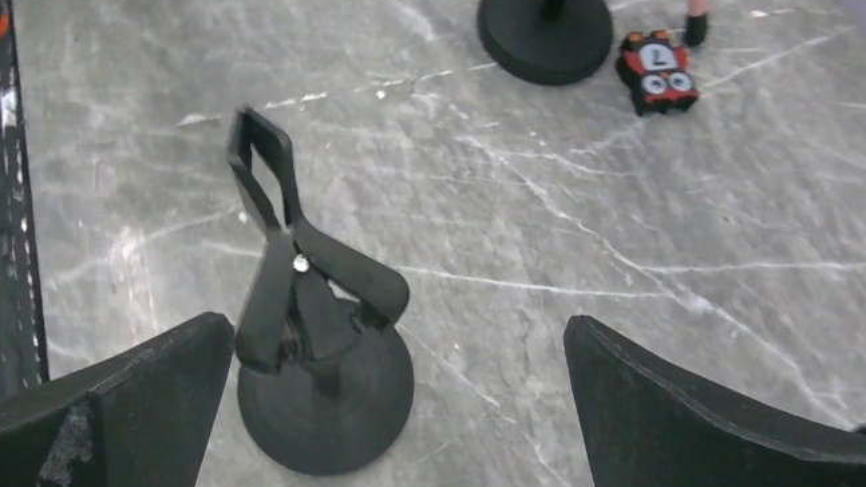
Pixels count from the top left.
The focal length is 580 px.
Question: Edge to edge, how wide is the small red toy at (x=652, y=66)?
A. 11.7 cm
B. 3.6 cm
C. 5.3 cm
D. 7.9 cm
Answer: C. 5.3 cm

